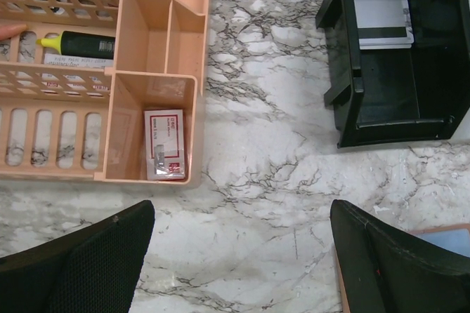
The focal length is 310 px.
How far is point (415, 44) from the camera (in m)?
0.337
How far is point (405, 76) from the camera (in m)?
0.345
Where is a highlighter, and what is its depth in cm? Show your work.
Pixel: (81, 45)
Edges: (74, 55), (77, 32)
Apparent size = sqrt((77 - 74)^2 + (55 - 32)^2) = 23 px
Real size ≈ 2.3 cm
Depth = focal length * real size / apparent size = 310 * 2.3 / 23 = 31.0 cm
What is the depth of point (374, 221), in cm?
11.1
